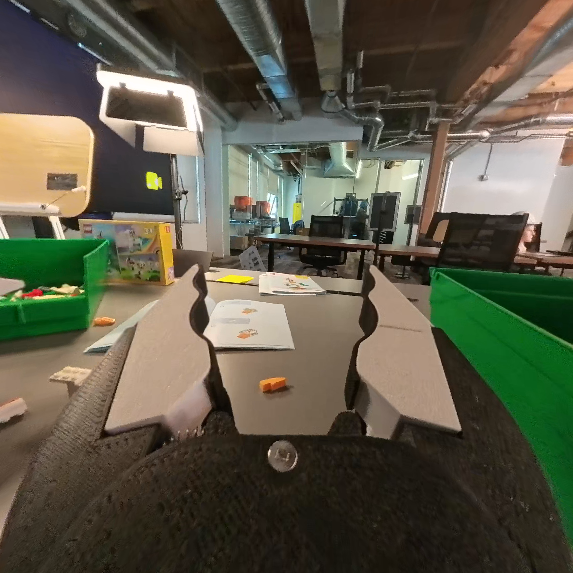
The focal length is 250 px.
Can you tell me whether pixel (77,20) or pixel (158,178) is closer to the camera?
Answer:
Pixel (77,20).
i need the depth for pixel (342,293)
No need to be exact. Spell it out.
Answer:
Fifty-seven centimetres.
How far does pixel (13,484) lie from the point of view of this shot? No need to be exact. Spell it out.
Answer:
Fifteen centimetres.
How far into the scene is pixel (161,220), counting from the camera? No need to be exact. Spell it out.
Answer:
Four hundred twenty-three centimetres.
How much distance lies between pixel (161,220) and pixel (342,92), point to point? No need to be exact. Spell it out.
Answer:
Three hundred seventy-two centimetres.
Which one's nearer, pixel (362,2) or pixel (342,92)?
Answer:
Pixel (362,2).
